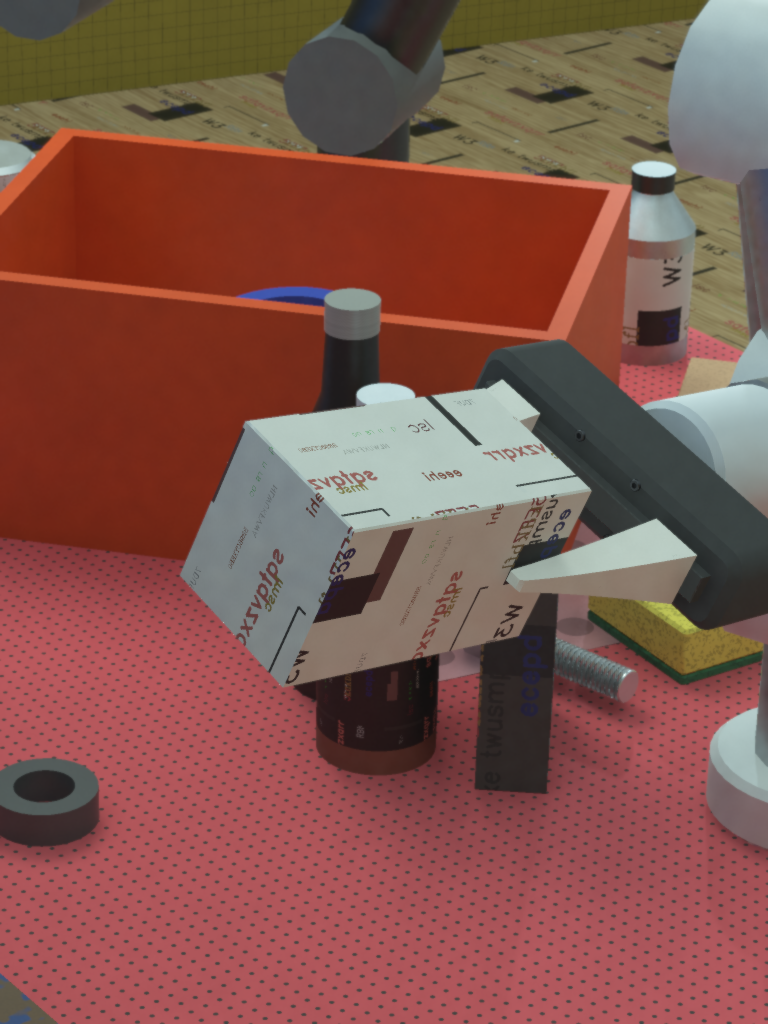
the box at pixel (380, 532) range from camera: 114 cm.
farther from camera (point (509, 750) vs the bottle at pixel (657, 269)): The bottle at pixel (657, 269).
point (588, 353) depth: 190 cm.
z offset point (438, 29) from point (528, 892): 68 cm.
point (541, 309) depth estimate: 206 cm.
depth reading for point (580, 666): 176 cm.
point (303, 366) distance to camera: 183 cm.
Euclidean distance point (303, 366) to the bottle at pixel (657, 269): 40 cm.
